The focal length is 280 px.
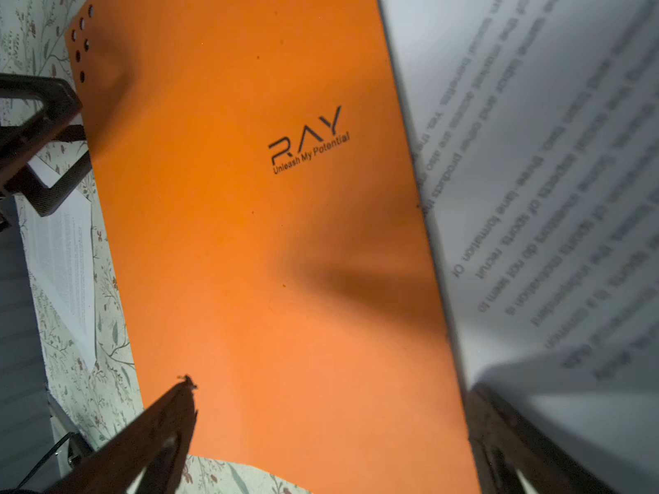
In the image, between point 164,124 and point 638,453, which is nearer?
point 638,453

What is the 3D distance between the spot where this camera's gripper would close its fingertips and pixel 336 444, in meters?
0.053

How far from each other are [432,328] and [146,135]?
19.4 cm

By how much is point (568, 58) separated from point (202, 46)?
0.150 meters

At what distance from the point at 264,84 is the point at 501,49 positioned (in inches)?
3.56

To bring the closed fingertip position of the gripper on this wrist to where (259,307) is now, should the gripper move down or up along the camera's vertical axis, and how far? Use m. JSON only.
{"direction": "up", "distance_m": 0.019}

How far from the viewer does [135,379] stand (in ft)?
0.916

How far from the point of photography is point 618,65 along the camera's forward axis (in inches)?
2.58

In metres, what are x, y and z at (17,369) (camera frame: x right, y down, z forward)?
(-0.617, 0.228, 0.557)

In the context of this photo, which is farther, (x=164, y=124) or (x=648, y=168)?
(x=164, y=124)

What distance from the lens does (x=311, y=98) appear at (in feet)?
0.361

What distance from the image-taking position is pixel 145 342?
0.710ft

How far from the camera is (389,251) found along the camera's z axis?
4.09 inches

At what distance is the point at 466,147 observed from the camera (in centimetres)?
8.6

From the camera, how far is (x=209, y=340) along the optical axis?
172mm

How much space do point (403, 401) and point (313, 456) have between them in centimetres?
6.3

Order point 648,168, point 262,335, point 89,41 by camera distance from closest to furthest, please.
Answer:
point 648,168
point 262,335
point 89,41

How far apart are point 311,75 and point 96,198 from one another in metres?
0.275

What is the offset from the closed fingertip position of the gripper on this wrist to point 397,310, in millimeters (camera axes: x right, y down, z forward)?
(26, -26, 11)

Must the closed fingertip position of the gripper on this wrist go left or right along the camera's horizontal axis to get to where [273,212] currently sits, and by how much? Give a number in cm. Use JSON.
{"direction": "left", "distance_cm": 2.6}

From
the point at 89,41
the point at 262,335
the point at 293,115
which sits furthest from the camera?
the point at 89,41

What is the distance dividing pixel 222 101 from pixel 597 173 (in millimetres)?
147

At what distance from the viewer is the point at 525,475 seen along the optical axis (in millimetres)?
71

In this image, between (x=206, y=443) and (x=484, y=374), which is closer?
(x=484, y=374)

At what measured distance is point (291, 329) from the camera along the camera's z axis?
0.135 m

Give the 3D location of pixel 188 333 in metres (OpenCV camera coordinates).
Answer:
(-0.093, 0.053, 0.184)

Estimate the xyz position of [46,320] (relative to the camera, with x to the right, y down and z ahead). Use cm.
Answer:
(-48.8, 11.9, 48.5)
